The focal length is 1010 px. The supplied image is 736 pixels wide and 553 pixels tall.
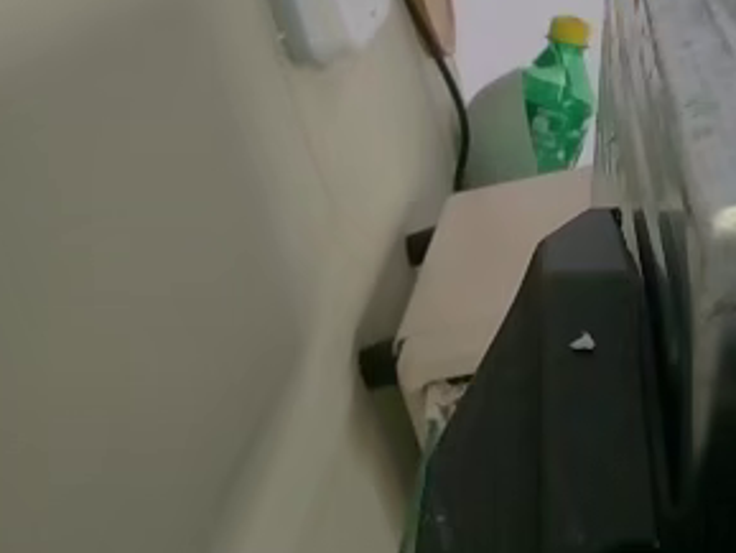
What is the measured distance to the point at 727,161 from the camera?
0.059m

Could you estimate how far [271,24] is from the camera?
385 millimetres

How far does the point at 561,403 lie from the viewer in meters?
0.067

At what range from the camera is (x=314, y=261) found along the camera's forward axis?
0.377 meters

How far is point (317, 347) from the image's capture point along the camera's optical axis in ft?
1.186

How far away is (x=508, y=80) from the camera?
2.060 feet

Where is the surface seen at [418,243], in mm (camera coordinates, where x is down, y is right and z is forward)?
(-17, 25, 499)

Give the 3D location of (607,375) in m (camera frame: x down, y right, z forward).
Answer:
(0.007, 0.016, 0.068)

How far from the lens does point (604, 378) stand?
68 millimetres

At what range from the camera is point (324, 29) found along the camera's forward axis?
391 millimetres

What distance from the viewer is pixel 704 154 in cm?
6.0
